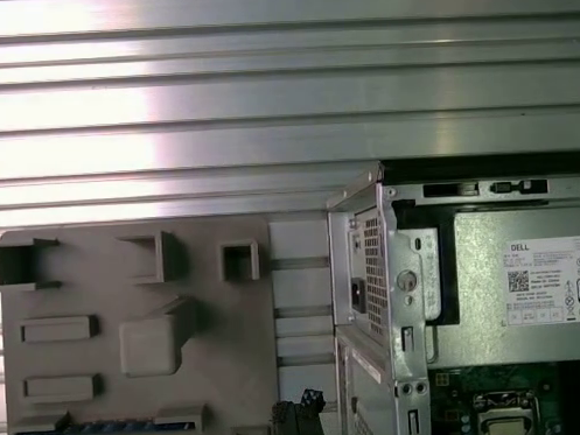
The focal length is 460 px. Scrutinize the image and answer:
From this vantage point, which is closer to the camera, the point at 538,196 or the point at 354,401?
the point at 538,196

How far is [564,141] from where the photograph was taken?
40.7 cm

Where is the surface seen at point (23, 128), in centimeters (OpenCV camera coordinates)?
(-22.2, -7.4, 37.5)

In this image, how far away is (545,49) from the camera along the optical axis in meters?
0.413

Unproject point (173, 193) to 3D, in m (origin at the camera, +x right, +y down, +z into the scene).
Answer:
(-0.097, -0.020, 0.379)

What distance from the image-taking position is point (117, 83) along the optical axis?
0.384m

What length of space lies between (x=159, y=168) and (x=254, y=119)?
0.089m

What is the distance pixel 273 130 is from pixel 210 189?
0.237 ft

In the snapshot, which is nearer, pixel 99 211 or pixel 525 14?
pixel 99 211

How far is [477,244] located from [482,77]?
0.232m

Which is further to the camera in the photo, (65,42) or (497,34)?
(497,34)

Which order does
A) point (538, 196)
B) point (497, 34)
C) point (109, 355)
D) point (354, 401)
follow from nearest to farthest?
point (538, 196) < point (354, 401) < point (109, 355) < point (497, 34)

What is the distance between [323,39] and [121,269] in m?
0.256

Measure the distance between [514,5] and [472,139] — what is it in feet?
0.407

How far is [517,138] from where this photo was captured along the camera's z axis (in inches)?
15.94

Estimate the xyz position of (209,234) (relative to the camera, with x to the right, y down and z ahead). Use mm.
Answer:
(-66, 14, 374)

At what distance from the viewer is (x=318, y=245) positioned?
0.384 metres

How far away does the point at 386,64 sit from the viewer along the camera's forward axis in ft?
1.316

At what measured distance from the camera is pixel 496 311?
22.9 centimetres

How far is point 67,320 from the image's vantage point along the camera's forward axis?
0.348 metres

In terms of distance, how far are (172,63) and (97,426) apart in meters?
0.300

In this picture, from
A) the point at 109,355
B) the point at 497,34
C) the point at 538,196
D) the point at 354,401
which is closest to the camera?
the point at 538,196

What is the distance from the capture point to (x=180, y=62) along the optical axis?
38.9 cm
